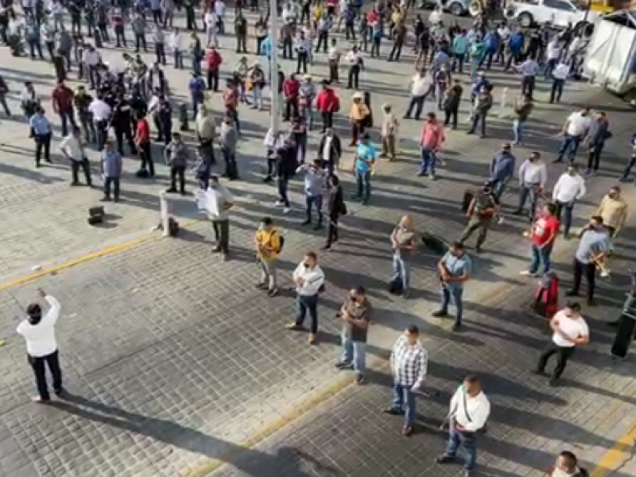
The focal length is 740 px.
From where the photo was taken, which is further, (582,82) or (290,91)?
(582,82)

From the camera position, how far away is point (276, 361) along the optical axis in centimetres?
1118

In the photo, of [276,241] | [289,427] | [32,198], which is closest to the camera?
[289,427]

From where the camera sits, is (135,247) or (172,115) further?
(172,115)

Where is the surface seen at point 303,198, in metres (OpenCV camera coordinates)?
(-0.33, -0.89, 16.39)

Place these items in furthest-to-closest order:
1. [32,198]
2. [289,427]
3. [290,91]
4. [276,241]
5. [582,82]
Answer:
[582,82]
[290,91]
[32,198]
[276,241]
[289,427]

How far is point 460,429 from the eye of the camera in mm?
8695

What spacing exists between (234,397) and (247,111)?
12721 mm

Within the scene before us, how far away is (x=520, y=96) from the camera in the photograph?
22.4 meters

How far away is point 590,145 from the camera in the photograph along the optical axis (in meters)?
18.0

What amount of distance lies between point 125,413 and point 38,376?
1.27 metres

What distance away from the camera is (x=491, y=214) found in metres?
14.0

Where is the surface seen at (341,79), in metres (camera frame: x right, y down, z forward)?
(0.79, -5.34, 24.77)

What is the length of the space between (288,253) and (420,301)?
2854mm

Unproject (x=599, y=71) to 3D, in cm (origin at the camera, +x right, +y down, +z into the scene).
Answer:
(877, -521, 2291)

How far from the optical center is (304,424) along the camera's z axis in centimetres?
992

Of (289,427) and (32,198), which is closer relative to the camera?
(289,427)

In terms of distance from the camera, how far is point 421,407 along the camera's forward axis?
33.8 feet

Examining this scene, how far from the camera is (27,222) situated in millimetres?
15320

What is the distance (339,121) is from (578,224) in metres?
7.93

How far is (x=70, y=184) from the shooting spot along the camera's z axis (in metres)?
17.0

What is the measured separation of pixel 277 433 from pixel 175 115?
13706 mm

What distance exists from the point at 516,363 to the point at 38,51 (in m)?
21.6
